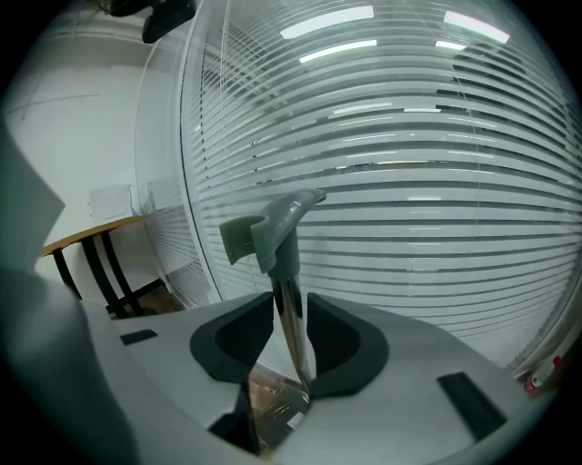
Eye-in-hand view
### I want to know how far the point at 377,179 is from the point at 228,160. In millimetres, please. Leave out the unit.
240

### Say the depth of the point at 377,179. In millimetres, please. Leave out the unit.
135

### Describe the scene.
A wide-angle view shows a gripper with two black fingers around an upright object that has a grey-green, hooked top and a shiny metal shaft. Behind it are large glass panels with white horizontal blinds and reflections of ceiling lights. On the left there is a white wall and part of a wooden-edged piece of furniture with dark legs.

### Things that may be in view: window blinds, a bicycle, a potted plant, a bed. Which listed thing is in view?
Blinds

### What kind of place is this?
An indoor, office-like room

### Tell me the distance between the point at 265,134 and the metal shaft seen at 289,318. In millimetres, please. Leave out the unit.
227

### How far is the metal shaft seen at 289,318 from me, looking through this camera? In millimetres, please. Leave out the unit.
95

